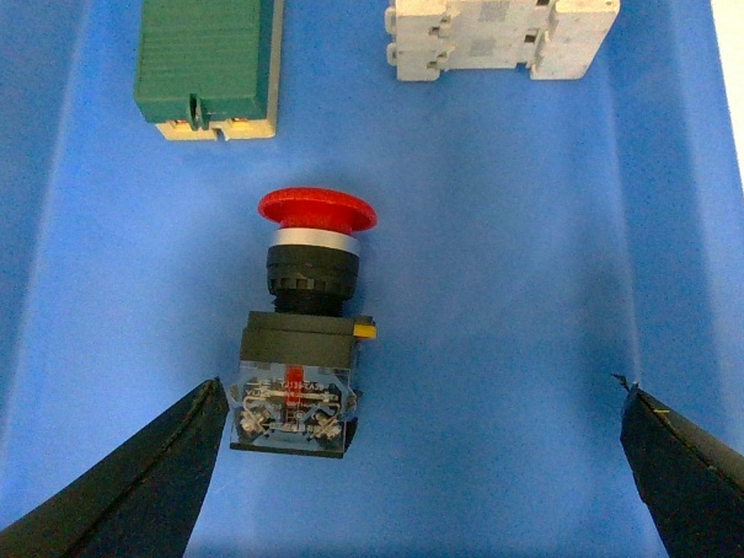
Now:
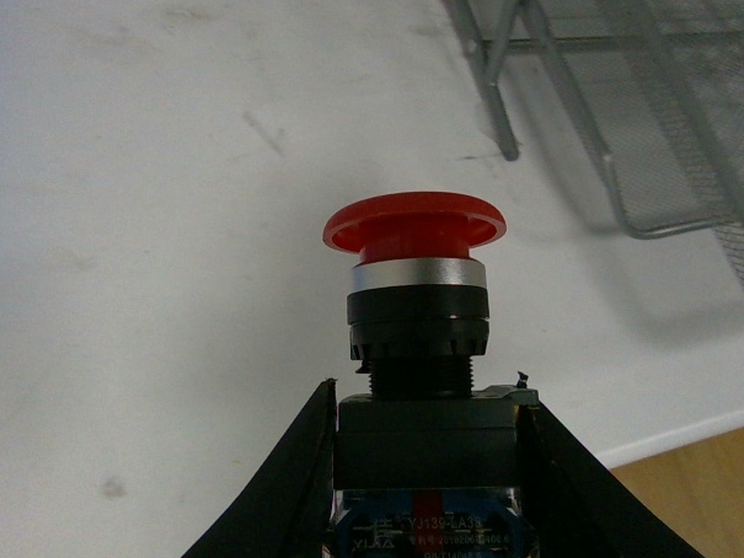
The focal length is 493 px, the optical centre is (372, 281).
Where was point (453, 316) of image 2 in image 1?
moved
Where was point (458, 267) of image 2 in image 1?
moved
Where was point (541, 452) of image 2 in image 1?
on the gripper
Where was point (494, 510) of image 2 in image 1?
on the gripper
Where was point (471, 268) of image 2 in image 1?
moved
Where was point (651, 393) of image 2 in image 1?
out of view
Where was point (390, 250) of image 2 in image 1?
moved
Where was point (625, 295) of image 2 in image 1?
out of view
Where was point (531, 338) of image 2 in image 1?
out of view
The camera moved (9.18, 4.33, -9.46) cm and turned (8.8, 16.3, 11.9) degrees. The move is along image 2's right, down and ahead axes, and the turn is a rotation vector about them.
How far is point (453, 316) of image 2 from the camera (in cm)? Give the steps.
In image 1: it moved, so can't triangulate
Depth ≈ 8.6 cm
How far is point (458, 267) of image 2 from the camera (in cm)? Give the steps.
In image 1: it moved, so can't triangulate
Depth ≈ 8.9 cm
